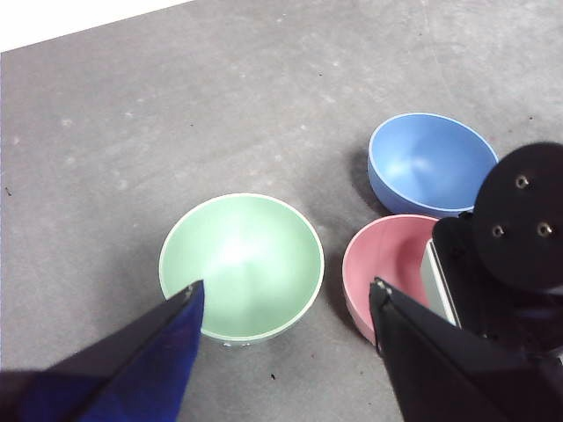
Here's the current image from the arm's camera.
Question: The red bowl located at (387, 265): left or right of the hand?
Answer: right

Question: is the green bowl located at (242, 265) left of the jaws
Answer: Yes.

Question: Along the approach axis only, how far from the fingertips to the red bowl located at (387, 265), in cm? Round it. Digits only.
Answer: 28

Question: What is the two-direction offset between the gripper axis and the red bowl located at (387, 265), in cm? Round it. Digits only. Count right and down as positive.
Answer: (11, 14)

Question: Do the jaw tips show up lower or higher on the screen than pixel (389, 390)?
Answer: Higher.

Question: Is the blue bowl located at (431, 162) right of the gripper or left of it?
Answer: right

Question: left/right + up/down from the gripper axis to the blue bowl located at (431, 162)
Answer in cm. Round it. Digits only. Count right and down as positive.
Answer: (19, 5)

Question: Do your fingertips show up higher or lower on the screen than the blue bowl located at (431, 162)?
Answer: Lower.

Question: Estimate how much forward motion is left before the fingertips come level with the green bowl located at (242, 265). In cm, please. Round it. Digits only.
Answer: 27

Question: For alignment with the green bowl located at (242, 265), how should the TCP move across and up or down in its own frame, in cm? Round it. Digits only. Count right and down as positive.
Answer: (-5, 14)

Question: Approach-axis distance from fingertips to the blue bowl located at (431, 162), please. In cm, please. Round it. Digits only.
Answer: 40

